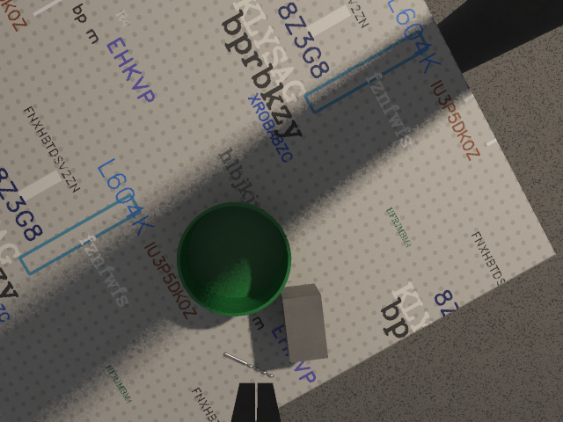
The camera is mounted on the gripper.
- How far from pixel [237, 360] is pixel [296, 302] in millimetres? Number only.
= 97
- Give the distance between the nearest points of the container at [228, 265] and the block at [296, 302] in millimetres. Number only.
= 6
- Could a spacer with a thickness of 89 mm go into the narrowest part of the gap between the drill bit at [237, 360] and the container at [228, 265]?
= No
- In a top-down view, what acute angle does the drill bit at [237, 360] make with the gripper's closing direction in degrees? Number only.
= 26
